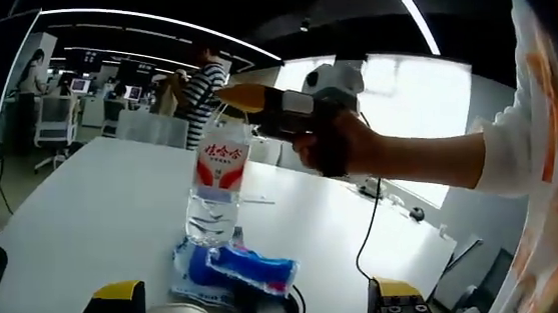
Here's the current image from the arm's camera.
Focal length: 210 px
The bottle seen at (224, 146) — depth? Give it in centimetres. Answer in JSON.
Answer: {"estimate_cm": 19}
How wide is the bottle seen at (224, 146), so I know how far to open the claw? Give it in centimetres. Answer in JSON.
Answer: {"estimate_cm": 5}
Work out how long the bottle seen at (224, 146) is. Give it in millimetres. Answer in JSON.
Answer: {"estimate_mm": 130}
